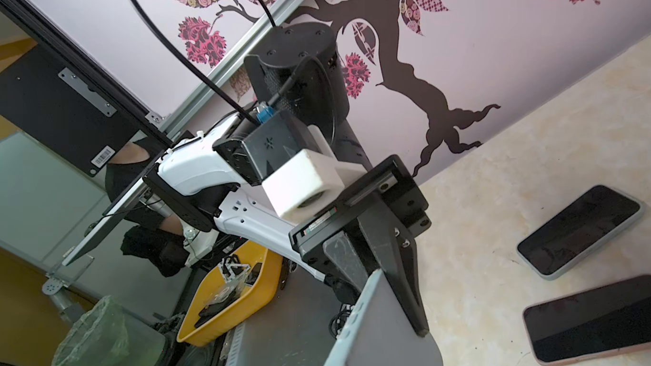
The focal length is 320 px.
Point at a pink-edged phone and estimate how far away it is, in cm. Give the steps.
Location: (625, 316)
Opposite edges: (600, 287), (613, 354)
Size in pixels = √((613 - 600)² + (354 - 287)²) = 68 px
Real size ≈ 7.2 cm
Depth = focal length × real size / size in pixels = 320 × 7.2 / 68 = 33.9 cm
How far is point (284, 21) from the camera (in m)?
0.58
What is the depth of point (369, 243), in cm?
20.9
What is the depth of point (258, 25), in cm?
58.2
